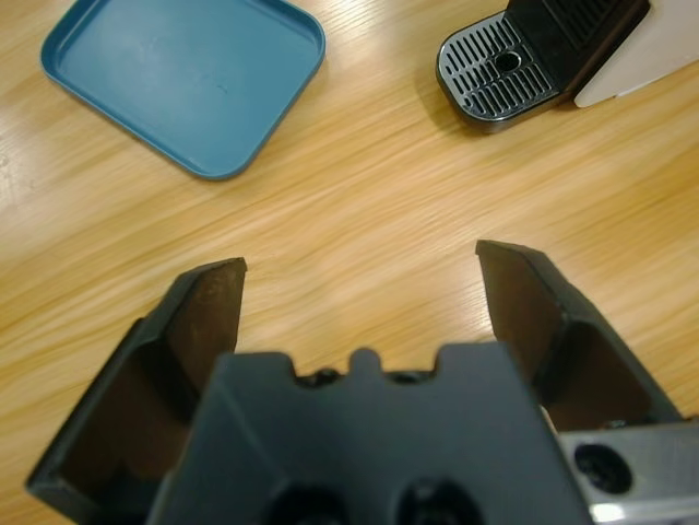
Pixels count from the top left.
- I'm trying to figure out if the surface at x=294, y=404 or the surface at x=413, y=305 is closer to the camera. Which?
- the surface at x=294, y=404
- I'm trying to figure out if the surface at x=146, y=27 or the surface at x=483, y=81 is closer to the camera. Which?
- the surface at x=483, y=81
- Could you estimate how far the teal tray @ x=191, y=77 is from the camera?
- roughly 28 centimetres
